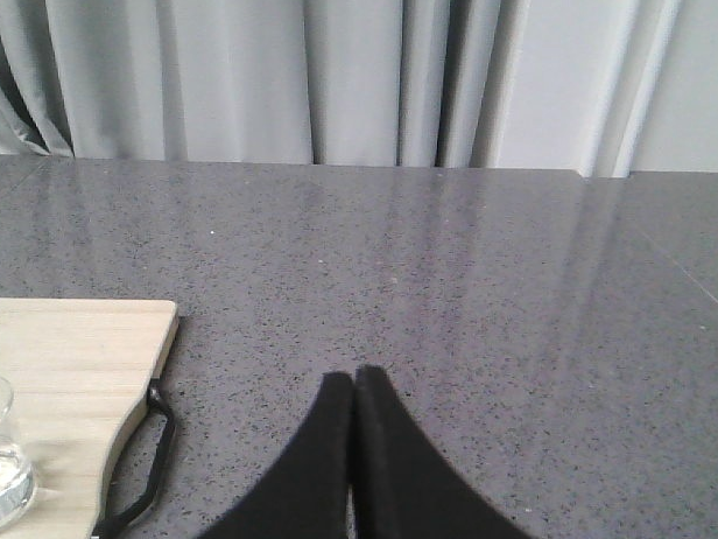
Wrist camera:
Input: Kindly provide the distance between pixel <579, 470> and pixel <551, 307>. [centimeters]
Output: 17.2 centimeters
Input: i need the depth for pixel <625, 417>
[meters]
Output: 0.381 meters
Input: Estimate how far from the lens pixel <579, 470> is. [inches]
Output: 13.5 inches
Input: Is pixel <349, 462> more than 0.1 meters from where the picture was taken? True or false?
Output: false
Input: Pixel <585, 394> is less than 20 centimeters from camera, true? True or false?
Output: false
